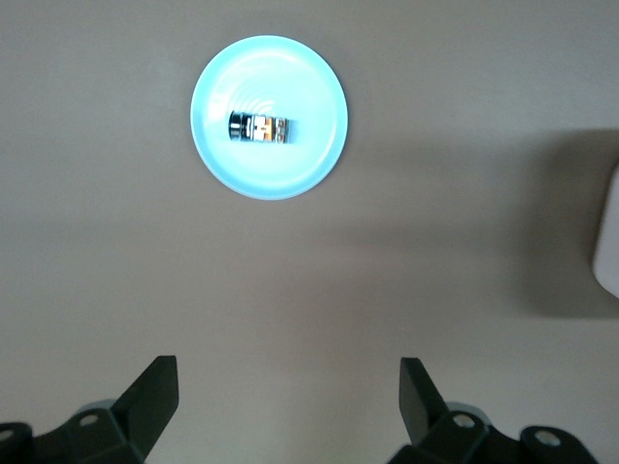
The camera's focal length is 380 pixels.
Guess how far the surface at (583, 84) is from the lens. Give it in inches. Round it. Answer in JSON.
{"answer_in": 18}
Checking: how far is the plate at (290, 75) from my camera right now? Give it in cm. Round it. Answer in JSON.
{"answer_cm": 44}
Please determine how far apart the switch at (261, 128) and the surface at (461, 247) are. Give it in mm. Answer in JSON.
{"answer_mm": 300}
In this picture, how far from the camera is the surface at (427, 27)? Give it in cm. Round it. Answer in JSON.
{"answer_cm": 43}
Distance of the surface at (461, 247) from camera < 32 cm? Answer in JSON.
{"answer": false}
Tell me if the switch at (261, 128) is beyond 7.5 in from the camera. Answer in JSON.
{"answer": true}
